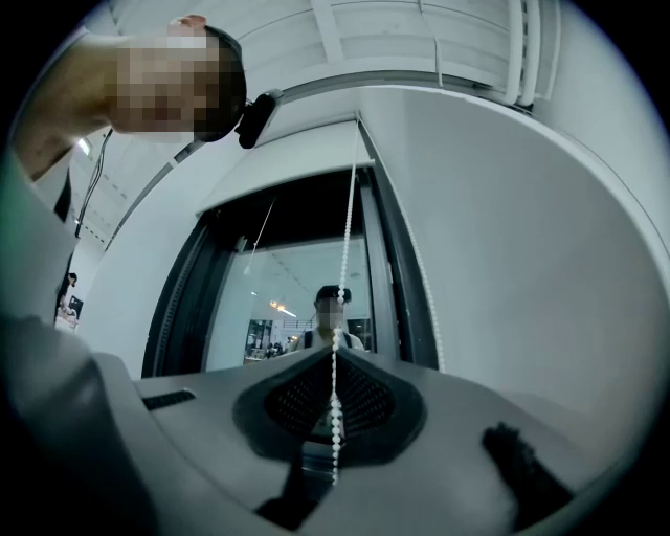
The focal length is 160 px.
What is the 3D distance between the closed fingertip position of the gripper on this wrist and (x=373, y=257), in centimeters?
23.8

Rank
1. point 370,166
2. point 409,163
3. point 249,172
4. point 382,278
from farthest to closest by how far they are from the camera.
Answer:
point 249,172 → point 370,166 → point 382,278 → point 409,163

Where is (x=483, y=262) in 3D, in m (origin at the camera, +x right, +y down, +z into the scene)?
(0.109, -0.004, 0.092)

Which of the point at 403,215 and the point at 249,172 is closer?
the point at 403,215

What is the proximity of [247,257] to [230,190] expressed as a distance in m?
0.303

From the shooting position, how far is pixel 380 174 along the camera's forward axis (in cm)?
40.5

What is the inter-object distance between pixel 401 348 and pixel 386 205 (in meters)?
0.290

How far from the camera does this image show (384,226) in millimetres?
339

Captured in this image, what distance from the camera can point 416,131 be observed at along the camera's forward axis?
0.515 ft

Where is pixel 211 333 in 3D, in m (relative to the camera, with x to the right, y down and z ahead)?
(-0.505, 0.266, 0.518)

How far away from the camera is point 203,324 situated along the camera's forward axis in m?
0.491

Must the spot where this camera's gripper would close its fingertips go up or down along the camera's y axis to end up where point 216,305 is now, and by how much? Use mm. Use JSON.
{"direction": "down", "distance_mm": 104}

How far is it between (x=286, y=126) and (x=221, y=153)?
484 millimetres

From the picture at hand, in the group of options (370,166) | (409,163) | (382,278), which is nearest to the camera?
(409,163)

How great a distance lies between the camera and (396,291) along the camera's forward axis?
27.2cm

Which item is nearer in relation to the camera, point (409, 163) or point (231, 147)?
point (409, 163)

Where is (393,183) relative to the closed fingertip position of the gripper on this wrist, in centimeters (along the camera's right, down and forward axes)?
(15.1, -26.8, 25.6)

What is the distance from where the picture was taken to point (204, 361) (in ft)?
1.482

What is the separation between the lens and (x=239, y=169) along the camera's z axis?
2.258 feet

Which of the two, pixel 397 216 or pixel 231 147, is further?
pixel 231 147

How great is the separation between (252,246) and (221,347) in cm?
46.2

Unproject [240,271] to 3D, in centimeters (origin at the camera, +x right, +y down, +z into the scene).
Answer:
(-43.0, 1.6, 64.5)

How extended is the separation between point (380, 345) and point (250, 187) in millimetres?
629

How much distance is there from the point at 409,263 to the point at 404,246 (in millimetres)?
36

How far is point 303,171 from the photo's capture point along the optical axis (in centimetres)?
47.3

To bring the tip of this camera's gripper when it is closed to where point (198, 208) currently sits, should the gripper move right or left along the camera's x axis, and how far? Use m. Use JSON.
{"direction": "left", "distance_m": 0.596}

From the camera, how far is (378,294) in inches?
10.88
